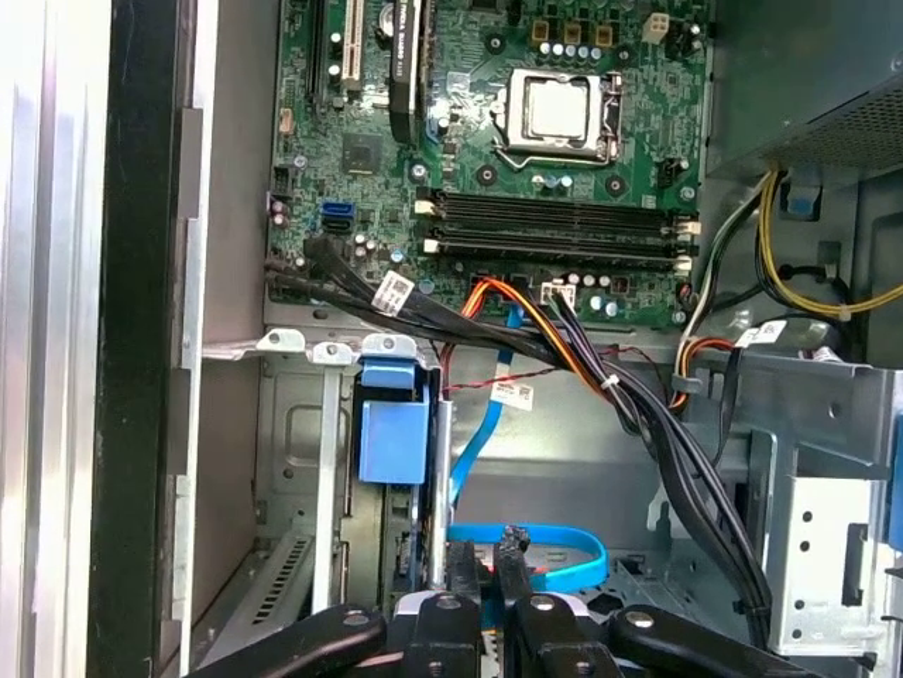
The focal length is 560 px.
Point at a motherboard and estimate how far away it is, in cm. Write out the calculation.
Position in the image: (462, 140)
Opposite edges: (273, 144), (699, 164)
Size in the image = sqrt((699 - 273)^2 + (164 - 144)^2) = 426 px
Actual size: about 24.3 cm
Depth = focal length * actual size / size in the image = 560 * 24.3 / 426 = 31.9 cm
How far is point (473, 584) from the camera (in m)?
0.137
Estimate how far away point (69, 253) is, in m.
0.324
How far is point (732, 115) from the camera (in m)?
0.310
